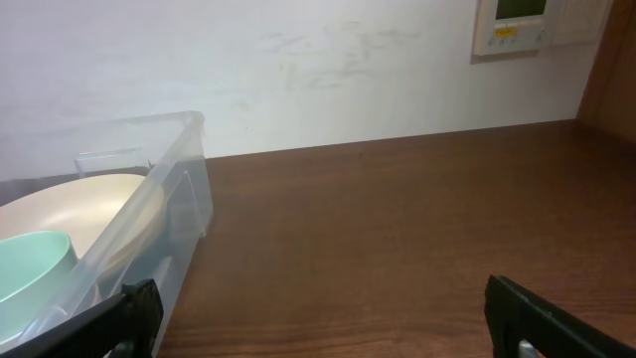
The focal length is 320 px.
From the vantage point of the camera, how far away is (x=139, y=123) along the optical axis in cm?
41.3

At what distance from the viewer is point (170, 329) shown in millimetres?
295

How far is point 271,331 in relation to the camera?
28.3 centimetres

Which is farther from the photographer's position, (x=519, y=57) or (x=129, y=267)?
(x=519, y=57)

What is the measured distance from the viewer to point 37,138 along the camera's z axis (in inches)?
16.30

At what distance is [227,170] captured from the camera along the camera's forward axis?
58.2 centimetres

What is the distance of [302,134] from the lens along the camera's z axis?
24.23 inches

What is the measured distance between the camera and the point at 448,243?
14.15 inches

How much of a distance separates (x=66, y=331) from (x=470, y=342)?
27.6cm

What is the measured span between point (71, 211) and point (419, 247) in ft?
1.372

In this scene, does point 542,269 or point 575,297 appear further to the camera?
point 542,269

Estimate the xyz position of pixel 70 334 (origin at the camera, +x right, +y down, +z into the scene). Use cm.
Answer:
(-5.1, 3.2, 6.6)

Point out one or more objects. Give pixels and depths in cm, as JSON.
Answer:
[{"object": "wall", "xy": [297, 69], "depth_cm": 55.4}, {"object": "pale panel", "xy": [512, 28], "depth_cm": 53.0}]

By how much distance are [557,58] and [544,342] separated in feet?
2.215

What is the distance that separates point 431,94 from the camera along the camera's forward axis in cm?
58.8

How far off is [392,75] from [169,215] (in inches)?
17.13

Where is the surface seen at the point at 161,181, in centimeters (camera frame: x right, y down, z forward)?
(-13.0, 0.3, 27.3)

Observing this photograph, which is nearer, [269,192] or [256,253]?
[256,253]
